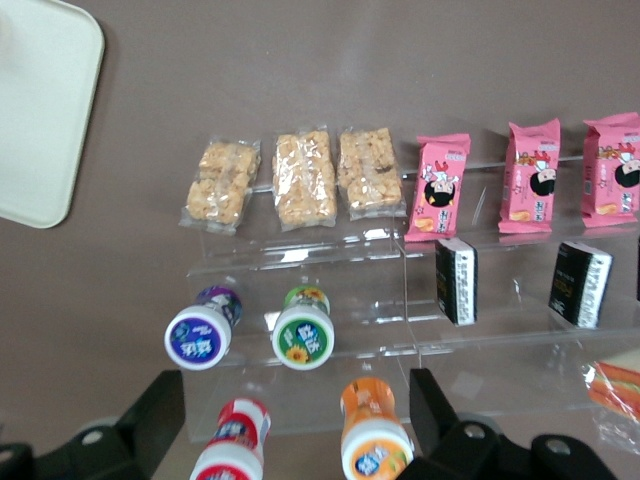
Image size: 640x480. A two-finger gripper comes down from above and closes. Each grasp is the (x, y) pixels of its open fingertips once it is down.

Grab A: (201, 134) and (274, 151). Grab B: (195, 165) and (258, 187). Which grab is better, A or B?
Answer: B

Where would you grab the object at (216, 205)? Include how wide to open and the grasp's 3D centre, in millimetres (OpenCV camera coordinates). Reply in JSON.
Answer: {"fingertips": [[189, 175], [259, 195]], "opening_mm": 85, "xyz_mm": [-118, -66, 457]}

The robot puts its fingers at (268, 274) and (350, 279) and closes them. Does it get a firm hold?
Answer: No

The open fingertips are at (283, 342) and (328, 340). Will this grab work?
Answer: No

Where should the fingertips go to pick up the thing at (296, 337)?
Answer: [[264, 324], [343, 332]]

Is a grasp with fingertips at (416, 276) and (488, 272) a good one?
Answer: Yes

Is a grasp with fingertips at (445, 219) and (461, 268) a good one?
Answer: No

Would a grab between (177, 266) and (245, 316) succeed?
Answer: No

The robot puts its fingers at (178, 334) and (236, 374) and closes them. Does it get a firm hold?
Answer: No

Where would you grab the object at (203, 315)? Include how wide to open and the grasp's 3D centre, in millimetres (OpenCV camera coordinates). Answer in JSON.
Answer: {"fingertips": [[171, 305], [239, 351]], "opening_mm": 78, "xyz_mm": [-113, 84, 366]}

